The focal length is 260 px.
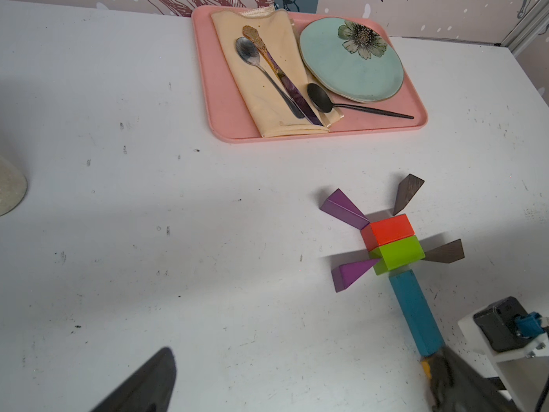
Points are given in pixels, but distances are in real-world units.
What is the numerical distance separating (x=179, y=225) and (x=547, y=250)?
567 mm

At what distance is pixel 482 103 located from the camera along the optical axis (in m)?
0.52

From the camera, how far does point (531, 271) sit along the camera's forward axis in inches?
14.54

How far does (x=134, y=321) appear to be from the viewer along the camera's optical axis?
279 mm

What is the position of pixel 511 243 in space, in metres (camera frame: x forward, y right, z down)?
(0.385, 0.380, 0.057)

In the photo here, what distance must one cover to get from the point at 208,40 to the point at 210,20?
0.146 ft

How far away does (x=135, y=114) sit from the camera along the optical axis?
37.7 centimetres

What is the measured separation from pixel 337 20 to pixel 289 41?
0.13 metres

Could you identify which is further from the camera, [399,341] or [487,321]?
[399,341]

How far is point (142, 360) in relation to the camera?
0.876 ft

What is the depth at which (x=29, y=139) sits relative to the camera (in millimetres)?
342

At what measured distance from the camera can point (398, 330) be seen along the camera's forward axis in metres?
0.31

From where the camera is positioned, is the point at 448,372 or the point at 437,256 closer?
the point at 448,372

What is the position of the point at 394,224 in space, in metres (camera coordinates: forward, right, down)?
(0.334, 0.159, 0.023)

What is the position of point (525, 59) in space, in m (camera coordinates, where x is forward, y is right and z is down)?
(0.638, 0.668, -0.366)

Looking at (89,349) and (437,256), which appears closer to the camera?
(89,349)

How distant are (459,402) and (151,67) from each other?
18.93 inches

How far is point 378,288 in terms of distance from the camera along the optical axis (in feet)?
1.07

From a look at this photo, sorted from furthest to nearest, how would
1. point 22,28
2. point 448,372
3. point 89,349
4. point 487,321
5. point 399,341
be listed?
point 22,28, point 399,341, point 89,349, point 487,321, point 448,372

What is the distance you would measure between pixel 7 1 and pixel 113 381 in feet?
1.67

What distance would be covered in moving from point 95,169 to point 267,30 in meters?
0.34

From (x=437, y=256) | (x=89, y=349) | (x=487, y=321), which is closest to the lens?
(x=487, y=321)

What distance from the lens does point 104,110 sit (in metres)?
0.37
